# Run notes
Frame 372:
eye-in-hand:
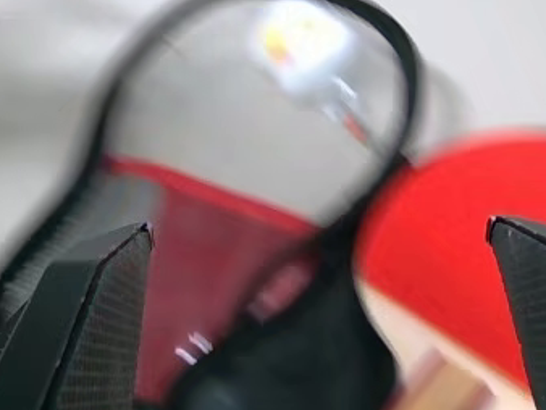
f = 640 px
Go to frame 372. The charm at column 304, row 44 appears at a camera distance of 34cm.
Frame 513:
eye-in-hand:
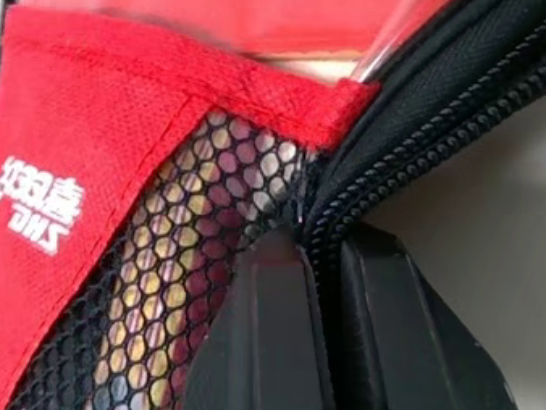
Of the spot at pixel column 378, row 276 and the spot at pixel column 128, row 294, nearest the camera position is the spot at pixel column 378, row 276.
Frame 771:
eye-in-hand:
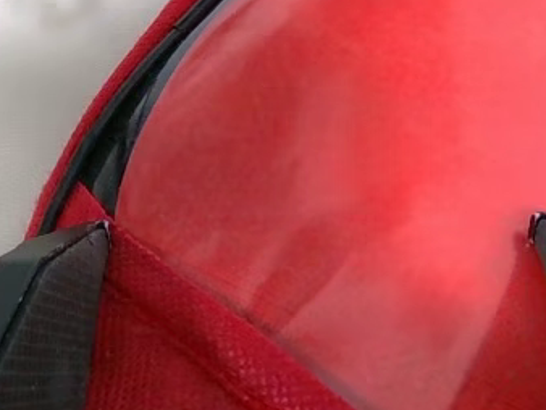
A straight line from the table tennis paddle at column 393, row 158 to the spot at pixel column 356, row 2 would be 3cm long.
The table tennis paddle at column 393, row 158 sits 11cm from the camera.
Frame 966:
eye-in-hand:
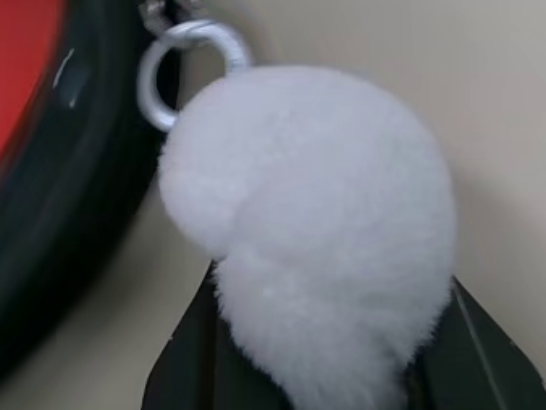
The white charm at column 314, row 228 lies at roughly 7cm from the camera.
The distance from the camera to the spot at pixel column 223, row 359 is 7cm.
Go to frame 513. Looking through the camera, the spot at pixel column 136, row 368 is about 11cm away.
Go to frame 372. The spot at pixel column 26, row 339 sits 7cm from the camera.
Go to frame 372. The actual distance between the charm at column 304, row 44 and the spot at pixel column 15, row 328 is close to 29cm.
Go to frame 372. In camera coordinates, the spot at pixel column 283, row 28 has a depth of 35cm.
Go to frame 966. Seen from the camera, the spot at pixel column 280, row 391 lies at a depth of 6cm.
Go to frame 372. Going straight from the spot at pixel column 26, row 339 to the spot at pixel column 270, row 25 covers 31cm.
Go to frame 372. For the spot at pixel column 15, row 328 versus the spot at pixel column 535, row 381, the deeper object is the spot at pixel column 535, row 381.
